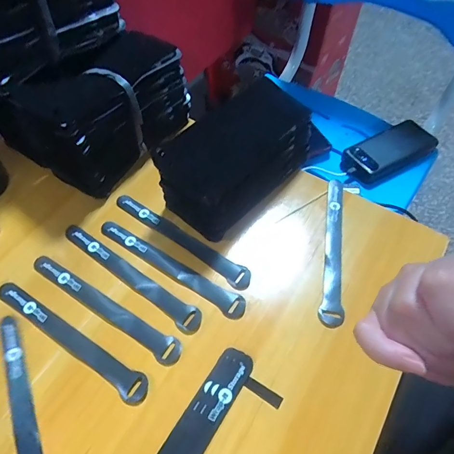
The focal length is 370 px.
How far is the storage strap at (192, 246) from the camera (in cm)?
44.5
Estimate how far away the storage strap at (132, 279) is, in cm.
42.0
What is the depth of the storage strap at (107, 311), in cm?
40.0
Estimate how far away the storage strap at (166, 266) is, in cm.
42.8
